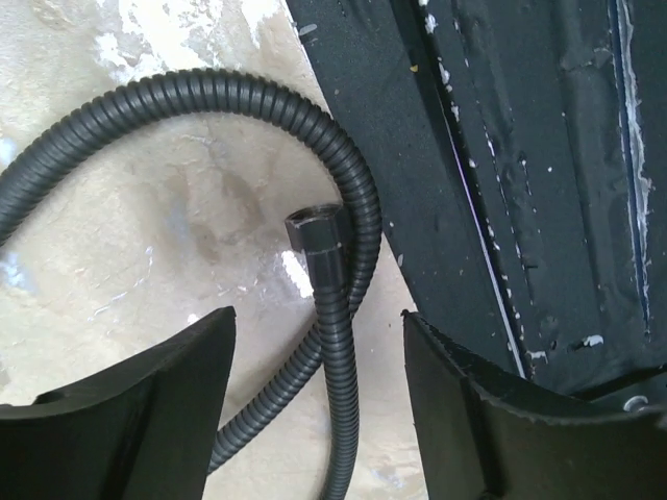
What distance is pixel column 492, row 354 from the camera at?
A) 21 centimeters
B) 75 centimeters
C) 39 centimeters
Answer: A) 21 centimeters
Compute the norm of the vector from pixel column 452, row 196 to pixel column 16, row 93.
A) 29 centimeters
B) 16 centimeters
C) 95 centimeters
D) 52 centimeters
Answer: B) 16 centimeters
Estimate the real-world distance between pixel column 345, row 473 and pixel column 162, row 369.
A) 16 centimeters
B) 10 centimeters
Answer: A) 16 centimeters
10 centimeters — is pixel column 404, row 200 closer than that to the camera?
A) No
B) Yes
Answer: A) No
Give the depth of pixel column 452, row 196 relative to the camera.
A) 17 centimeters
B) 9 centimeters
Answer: A) 17 centimeters
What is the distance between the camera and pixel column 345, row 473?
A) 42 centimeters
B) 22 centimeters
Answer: B) 22 centimeters
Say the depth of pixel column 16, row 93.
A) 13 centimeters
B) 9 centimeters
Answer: A) 13 centimeters
